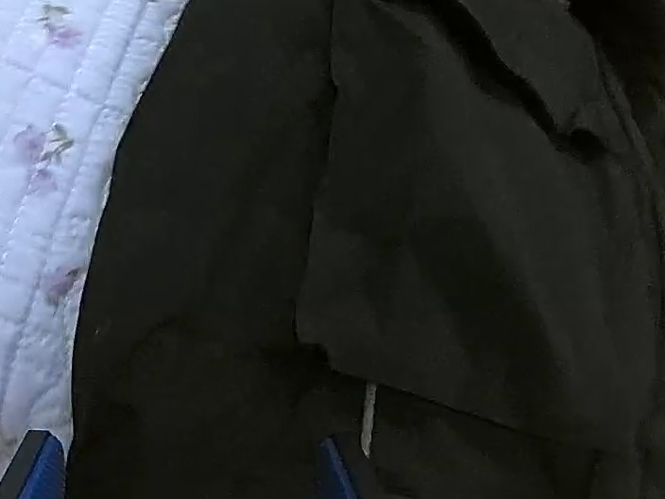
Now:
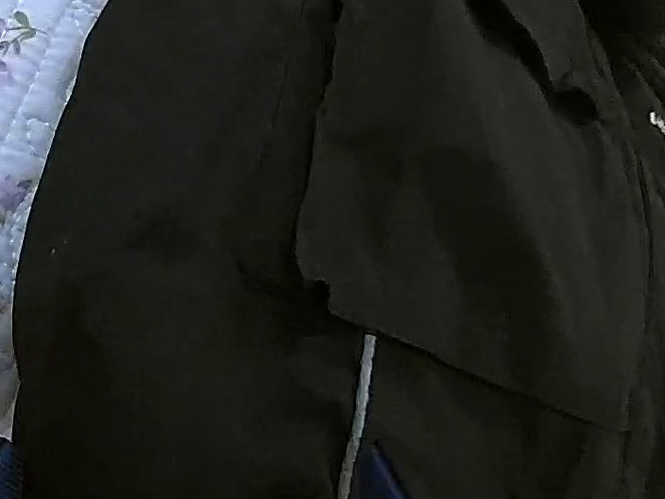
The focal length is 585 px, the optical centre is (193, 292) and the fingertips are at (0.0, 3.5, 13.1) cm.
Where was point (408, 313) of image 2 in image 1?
[406, 365]
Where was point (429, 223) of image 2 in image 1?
[425, 284]
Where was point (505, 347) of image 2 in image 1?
[506, 388]
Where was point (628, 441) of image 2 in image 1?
[647, 464]
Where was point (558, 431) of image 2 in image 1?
[576, 463]
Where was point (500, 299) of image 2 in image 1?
[498, 345]
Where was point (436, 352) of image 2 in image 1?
[435, 398]
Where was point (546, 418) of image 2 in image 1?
[558, 451]
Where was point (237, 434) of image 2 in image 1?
[253, 474]
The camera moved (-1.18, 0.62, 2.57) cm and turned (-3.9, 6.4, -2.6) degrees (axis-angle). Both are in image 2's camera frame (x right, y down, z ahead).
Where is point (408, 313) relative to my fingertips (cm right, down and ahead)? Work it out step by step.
Match in image 1: (406, 365)
Lens distortion: small
Corrected for the turn = (406, 365) rotated by (3.9, -6.4, 2.6) degrees = (331, 331)
Parallax in x = 331 − 408 = -77 px
Pixels from centre = 331 − 193 = 138 px
Depth = (focal length × move right − pixels from centre × move ahead) / parallax = (585 × (-1.18) − 138 × 2.57) / (-77) = (-690.3 − 354.66) / (-77) = -1044.96 / (-77) = 13.6 cm
Right of the camera ≈ 5.2 cm
Down from the camera ≈ 0.5 cm
From the fingertips = (right, down, depth) − fingertips = (5.2, 0.5, 13.6) − (0.0, 3.5, 13.1) = (5.2, -3.0, 0.5) cm
Between the fingers? no
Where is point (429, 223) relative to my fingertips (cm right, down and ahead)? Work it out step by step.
Match in image 1: (425, 284)
Lens distortion: noticeable, but triangulation still works here
Corrected for the turn = (425, 284) rotated by (3.9, -6.4, 2.6) degrees = (354, 254)
Parallax in x = 354 − 429 = -75 px
Pixels from centre = 354 − 193 = 161 px
Depth = (focal length × move right − pixels from centre × move ahead) / parallax = (585 × (-1.18) − 161 × 2.57) / (-75) = (-690.3 − 413.77) / (-75) = -1104.07 / (-75) = 14.7 cm
Right of the camera ≈ 6.3 cm
Down from the camera ≈ -1.9 cm
From the fingertips = (right, down, depth) − fingertips = (6.3, -1.9, 14.7) − (0.0, 3.5, 13.1) = (6.3, -5.4, 1.6) cm
Between the fingers? no
